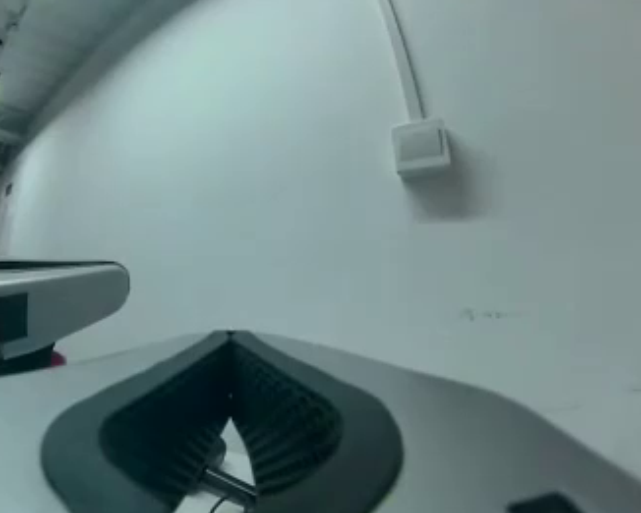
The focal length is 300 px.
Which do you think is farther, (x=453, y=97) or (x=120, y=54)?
(x=120, y=54)

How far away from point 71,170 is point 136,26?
0.865 metres

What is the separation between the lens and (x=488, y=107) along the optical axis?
0.451 m

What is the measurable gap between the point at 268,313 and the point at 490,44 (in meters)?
0.655

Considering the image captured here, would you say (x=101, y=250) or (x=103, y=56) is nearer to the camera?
(x=101, y=250)

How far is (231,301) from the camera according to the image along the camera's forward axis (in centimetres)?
64.5

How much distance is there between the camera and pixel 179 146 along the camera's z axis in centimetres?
75.6

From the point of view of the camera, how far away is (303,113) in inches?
23.24

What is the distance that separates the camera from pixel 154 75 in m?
0.859

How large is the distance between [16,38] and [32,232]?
1416 millimetres

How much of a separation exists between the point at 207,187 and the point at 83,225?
77.2 centimetres

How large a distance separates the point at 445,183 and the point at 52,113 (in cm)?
260.8

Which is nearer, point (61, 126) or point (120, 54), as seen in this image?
point (120, 54)

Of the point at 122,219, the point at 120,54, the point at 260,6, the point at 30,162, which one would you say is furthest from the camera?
the point at 30,162

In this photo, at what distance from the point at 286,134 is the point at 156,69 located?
746mm

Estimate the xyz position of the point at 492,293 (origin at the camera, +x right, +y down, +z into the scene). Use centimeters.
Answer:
(25.7, 6.3, 45.3)

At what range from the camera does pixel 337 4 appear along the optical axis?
56.1 cm

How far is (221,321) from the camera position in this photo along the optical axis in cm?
65.3

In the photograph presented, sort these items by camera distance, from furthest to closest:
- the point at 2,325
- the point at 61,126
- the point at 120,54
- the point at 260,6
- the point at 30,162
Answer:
the point at 30,162, the point at 61,126, the point at 120,54, the point at 260,6, the point at 2,325

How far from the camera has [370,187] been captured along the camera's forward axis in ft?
1.745

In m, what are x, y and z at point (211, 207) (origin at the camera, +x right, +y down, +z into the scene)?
(-0.264, -0.115, 0.686)

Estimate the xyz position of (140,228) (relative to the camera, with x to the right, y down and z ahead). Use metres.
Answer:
(-0.553, -0.066, 0.810)

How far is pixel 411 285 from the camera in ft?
1.643
